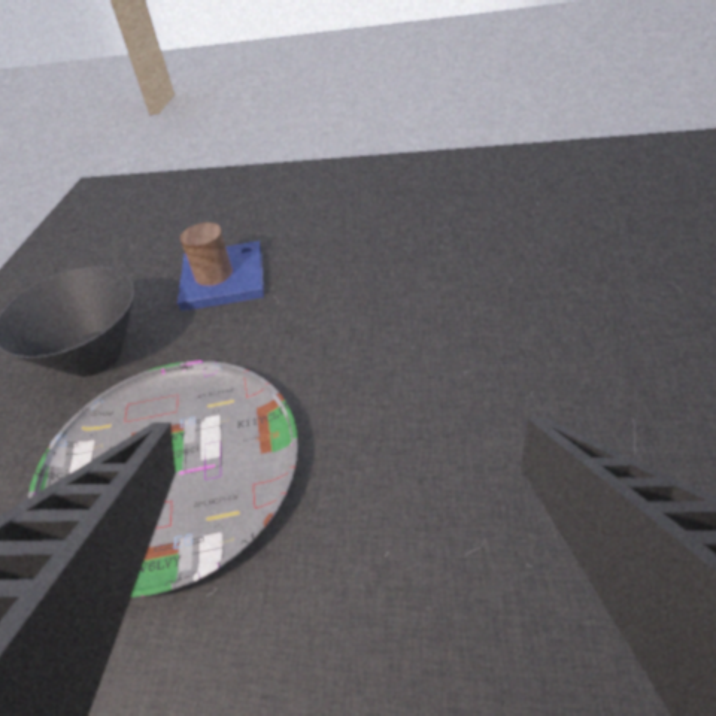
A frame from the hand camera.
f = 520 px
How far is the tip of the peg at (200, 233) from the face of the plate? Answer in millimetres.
38 mm.
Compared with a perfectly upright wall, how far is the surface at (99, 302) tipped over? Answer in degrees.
30°.
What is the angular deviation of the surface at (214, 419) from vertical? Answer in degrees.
90°.
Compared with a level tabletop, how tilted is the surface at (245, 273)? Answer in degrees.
0°.
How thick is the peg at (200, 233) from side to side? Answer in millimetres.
31 mm.
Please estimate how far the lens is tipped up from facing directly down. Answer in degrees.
45°.
